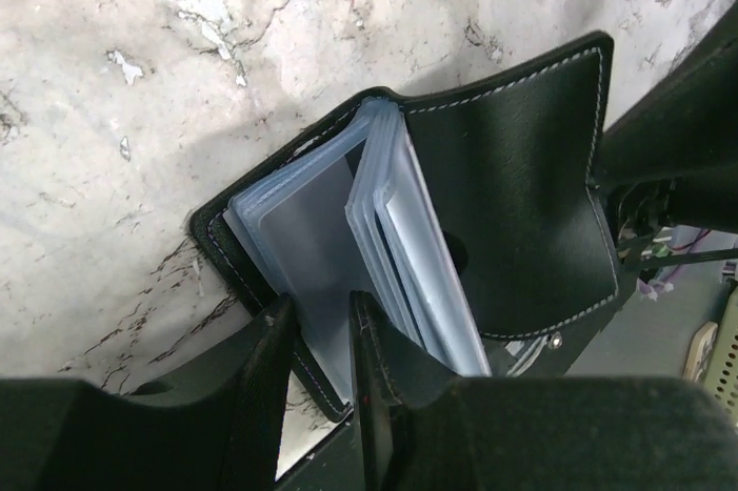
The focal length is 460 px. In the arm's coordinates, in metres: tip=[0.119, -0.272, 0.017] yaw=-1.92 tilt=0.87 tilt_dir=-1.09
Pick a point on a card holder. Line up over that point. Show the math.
Card holder: pixel (507, 130)
Spot straight below the gripper: (319, 300)
Error right in the image ~ 0.036 m
Error up in the image ~ 0.054 m
Image right, in the arm's axes = (cos(yaw), sin(yaw)) = (cos(-1.92), sin(-1.92)) = (-0.342, -0.940)
Image up, in the arm's axes = (-sin(yaw), cos(yaw)) = (0.940, -0.342)
Move = error right * image right + error up * image up = 0.036 * (-0.342, -0.940) + 0.054 * (0.940, -0.342) = (0.038, -0.052) m
Target = tip + move = (0.119, -0.272) + (0.038, -0.052) = (0.157, -0.324) m
Distance to move = sqrt(0.038**2 + (-0.052)**2) = 0.064 m
Lined up before moving (within 0.02 m)? 0.064 >= 0.02, so no
